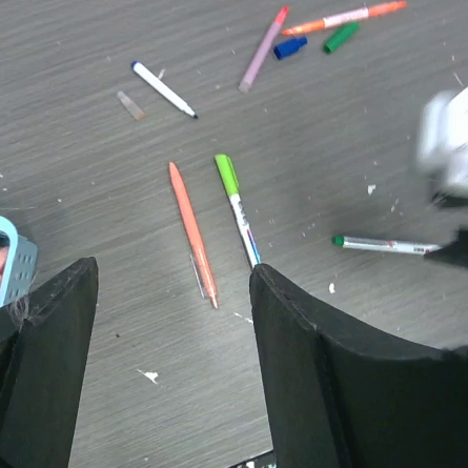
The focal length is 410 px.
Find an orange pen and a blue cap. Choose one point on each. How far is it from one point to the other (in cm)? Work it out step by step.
Orange pen: pixel (177, 181), depth ≈ 39.7 cm
Blue cap: pixel (291, 46), depth ≈ 41.7 cm
Offset across the image ≈ 18.1 cm
Depth offset = 41.7 - 39.7 = 2.0 cm
Total distance = √(offset across the image² + depth offset²) = √(18.1² + 2.0²) = 18.2 cm
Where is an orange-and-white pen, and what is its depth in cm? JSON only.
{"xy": [387, 7], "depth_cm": 43.2}
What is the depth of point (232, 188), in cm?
39.7
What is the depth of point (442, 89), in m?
0.422
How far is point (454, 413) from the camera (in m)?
0.044
